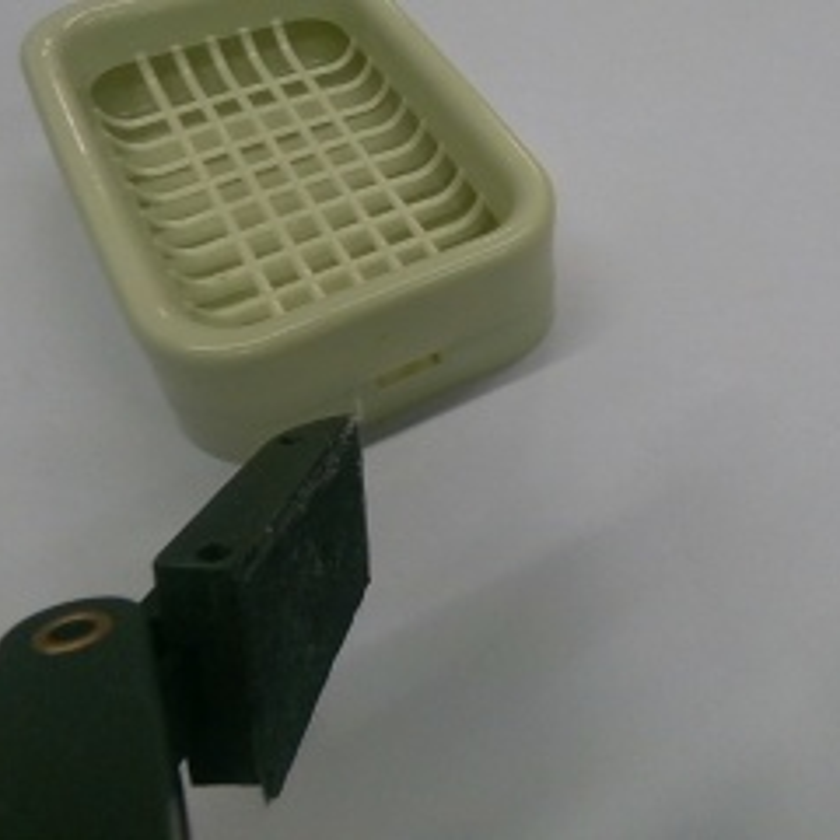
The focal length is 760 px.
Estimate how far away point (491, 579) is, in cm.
14.0
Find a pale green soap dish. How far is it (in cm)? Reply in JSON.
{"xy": [309, 190], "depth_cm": 17.3}
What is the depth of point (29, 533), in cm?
14.0
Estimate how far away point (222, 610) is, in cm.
6.5
